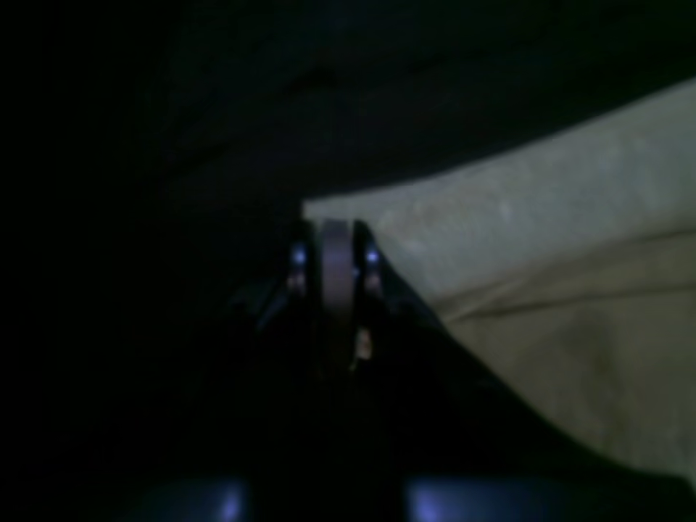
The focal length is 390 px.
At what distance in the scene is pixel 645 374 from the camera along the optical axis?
171 mm

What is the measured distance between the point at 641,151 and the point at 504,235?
0.204ft

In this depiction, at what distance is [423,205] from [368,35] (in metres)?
0.081

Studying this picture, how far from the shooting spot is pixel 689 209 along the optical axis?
6.50 inches

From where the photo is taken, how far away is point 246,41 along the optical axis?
0.623ft

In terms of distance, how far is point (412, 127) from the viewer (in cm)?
18.0

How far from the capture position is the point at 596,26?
16.6cm

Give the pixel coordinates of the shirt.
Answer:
(581,254)

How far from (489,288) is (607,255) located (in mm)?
49

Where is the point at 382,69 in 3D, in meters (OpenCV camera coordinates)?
(0.015, -0.087, 0.181)

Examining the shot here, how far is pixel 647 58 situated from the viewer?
16.4 centimetres

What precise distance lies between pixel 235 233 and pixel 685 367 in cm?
20.6

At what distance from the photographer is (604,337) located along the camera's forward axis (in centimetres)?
17.2

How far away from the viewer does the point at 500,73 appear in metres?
0.173

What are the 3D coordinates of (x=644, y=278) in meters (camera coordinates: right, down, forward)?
(0.123, 0.007, 0.169)
